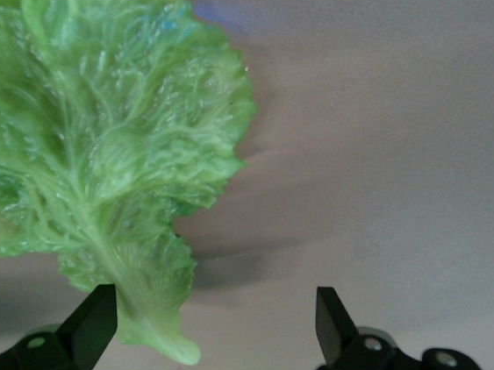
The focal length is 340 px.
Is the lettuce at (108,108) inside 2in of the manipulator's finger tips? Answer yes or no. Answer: no
